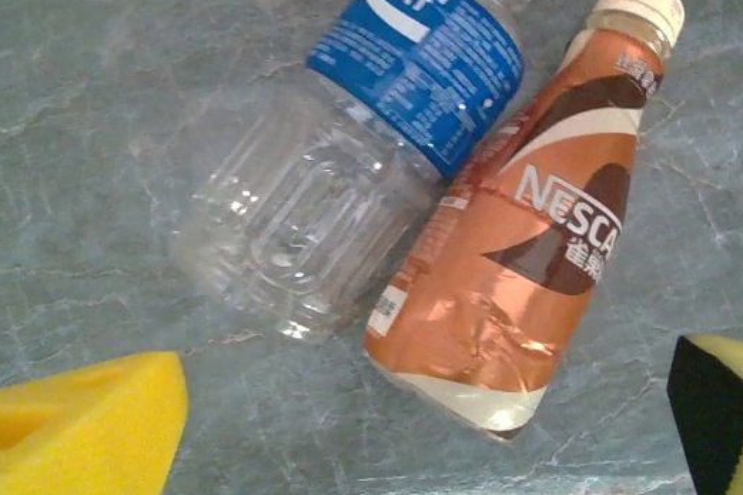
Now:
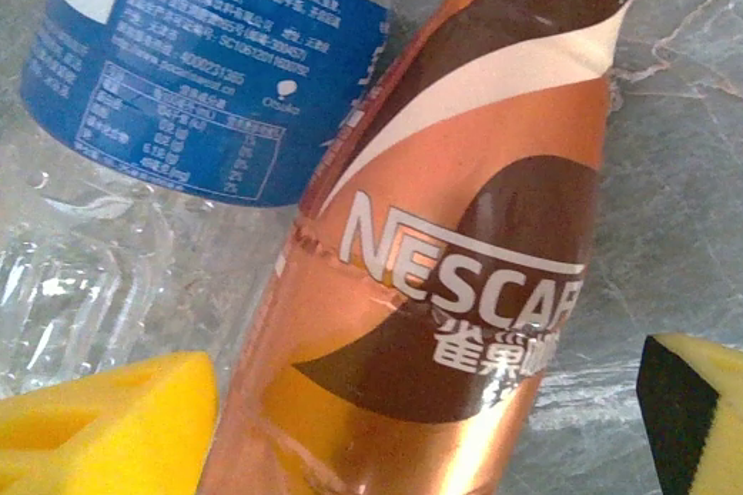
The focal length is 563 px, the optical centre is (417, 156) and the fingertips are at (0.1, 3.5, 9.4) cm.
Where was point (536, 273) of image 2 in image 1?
[612, 222]
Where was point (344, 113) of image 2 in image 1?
[490, 127]
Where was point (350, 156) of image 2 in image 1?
[517, 146]
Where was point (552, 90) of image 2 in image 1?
[620, 134]
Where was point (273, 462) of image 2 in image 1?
[461, 309]
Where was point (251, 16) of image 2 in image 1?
[490, 60]
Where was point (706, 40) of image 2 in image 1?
[665, 137]
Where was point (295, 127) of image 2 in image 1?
[478, 127]
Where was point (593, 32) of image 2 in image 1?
[637, 112]
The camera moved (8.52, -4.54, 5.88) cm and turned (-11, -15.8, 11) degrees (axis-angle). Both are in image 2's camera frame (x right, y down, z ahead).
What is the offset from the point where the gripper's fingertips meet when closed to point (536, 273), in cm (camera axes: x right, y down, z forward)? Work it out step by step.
Same point in image 1: (612, 222)
Lens distortion: small
Corrected for the turn = (612, 222) rotated by (11, 15.8, -11) degrees = (810, 54)
Parallax in x = 810 - 536 = 274 px
Pixels from centre = 810 - 417 = 393 px
Depth = (focal length * move right - pixels from centre * move ahead) / parallax = (563 * 8.52 - 393 * 5.88) / 274 = (4796.76 - 2310.84) / 274 = 2485.92 / 274 = 9.1 cm
Right of the camera = (x - centre x) * depth / focal length = (536 - 417) * 9.1 / 563 = 1.9 cm
Down from the camera = (y - centre y) * depth / focal length = (273 - 156) * 9.1 / 563 = 1.9 cm
Offset = (right, down, depth) - fingertips = (1.9, 1.9, 9.1) - (0.1, 3.5, 9.4) = (1.8, -1.6, -0.3) cm
Between the fingers? maybe
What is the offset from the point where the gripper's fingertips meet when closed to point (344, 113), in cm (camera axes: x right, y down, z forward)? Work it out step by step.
Same point in image 1: (490, 127)
Lens distortion: small
Corrected for the turn = (490, 127) rotated by (11, 15.8, -11) degrees = (644, -22)
Parallax in x = 644 - 344 = 300 px
Pixels from centre = 644 - 417 = 227 px
Depth = (focal length * move right - pixels from centre * move ahead) / parallax = (563 * 8.52 - 227 * 5.88) / 300 = (4796.76 - 1334.76) / 300 = 3462 / 300 = 11.5 cm
Right of the camera = (x - centre x) * depth / focal length = (344 - 417) * 11.5 / 563 = -1.5 cm
Down from the camera = (y - centre y) * depth / focal length = (113 - 156) * 11.5 / 563 = -0.9 cm
Offset = (right, down, depth) - fingertips = (-1.5, -0.9, 11.5) - (0.1, 3.5, 9.4) = (-1.6, -4.4, 2.1) cm
Between the fingers? no
